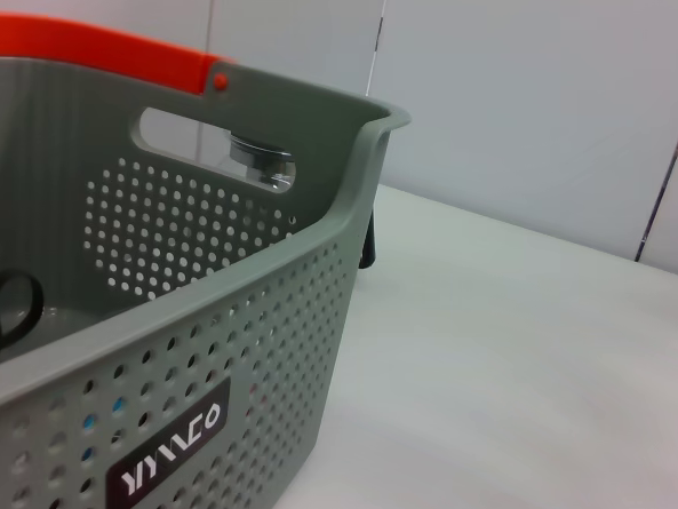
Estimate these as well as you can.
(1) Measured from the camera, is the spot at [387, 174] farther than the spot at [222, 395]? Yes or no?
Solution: Yes.
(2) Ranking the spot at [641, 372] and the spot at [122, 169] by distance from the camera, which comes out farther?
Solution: The spot at [641, 372].
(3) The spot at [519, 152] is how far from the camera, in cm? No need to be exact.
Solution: 89 centimeters.
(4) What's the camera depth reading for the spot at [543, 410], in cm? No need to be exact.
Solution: 48 centimeters.
